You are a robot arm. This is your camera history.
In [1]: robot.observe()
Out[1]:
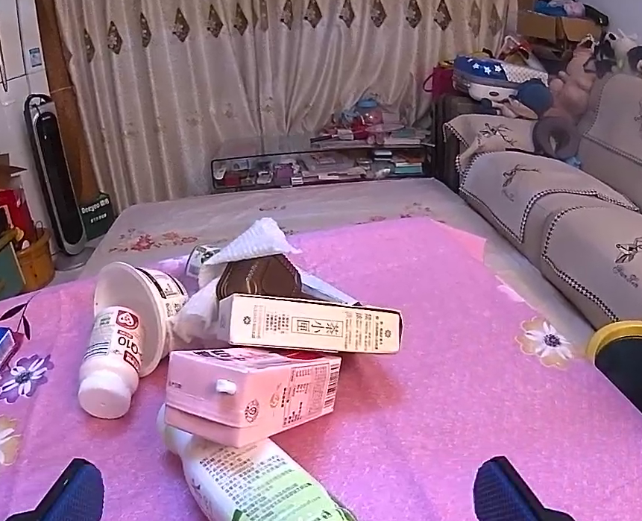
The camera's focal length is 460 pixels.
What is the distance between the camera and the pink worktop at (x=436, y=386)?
Roughly 32 cm from the viewpoint.

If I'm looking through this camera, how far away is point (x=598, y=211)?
Around 133 cm.

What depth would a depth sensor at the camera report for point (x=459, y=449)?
That's 27 cm.

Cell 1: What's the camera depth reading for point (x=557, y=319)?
Somewhere near 128 cm.

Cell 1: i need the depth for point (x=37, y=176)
210 cm from the camera.

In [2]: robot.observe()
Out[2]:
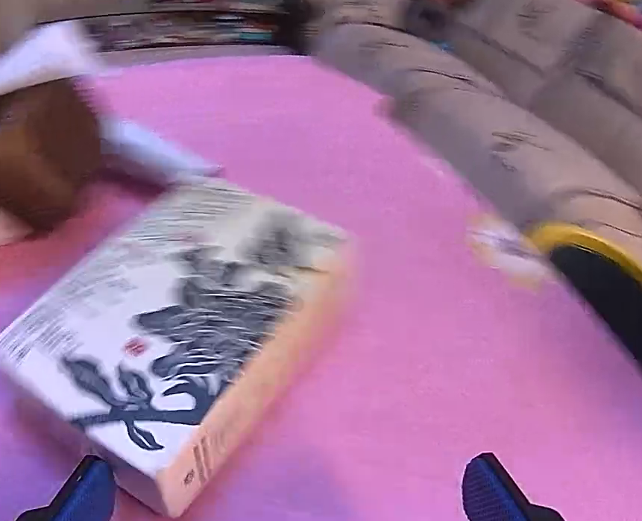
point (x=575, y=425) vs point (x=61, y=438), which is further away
Point (x=575, y=425) lies farther out.

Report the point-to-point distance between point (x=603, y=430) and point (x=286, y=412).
Around 15 cm.

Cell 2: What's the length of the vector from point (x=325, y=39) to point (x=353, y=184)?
Close to 181 cm.

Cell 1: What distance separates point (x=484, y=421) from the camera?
Looks like 29 cm.

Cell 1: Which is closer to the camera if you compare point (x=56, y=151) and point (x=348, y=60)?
It looks like point (x=56, y=151) is nearer.

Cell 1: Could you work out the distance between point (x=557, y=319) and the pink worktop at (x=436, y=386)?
About 115 cm apart.

